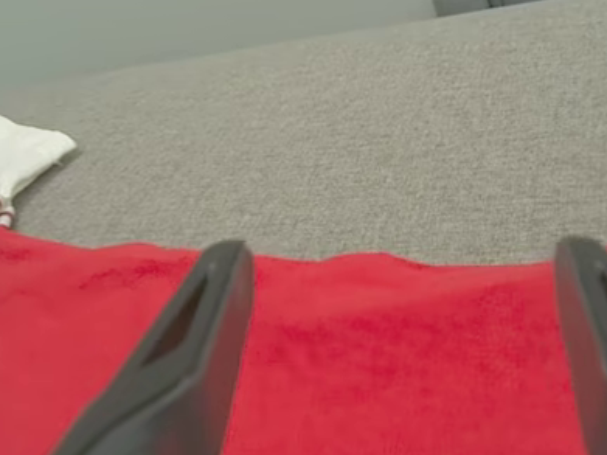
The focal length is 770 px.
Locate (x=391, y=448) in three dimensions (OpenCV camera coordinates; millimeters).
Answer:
(22, 53, 185)

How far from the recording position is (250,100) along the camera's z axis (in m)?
0.353

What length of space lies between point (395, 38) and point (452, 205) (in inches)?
5.79

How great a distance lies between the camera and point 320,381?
0.206 m

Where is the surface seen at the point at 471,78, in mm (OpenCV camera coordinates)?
(68, -60, 300)

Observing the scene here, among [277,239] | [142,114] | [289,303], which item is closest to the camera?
[289,303]

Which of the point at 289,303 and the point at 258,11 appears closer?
the point at 289,303

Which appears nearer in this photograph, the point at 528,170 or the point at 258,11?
the point at 528,170

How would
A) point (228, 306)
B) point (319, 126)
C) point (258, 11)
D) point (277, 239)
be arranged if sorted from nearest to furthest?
point (228, 306)
point (277, 239)
point (319, 126)
point (258, 11)

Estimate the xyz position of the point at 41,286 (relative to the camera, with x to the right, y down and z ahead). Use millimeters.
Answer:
(-90, 20, 278)

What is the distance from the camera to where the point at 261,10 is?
72.5 centimetres

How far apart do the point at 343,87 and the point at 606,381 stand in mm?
264

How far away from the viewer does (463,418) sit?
183 millimetres

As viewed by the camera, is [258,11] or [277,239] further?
[258,11]

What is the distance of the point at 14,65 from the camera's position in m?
0.863

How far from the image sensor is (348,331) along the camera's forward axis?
0.214 meters

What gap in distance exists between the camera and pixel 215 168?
314 millimetres

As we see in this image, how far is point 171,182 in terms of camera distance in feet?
1.035

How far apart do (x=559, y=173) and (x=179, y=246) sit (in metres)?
0.135

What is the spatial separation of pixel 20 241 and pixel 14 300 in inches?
1.29

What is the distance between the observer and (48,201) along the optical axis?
34.3 centimetres

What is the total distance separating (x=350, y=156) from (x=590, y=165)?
89 millimetres
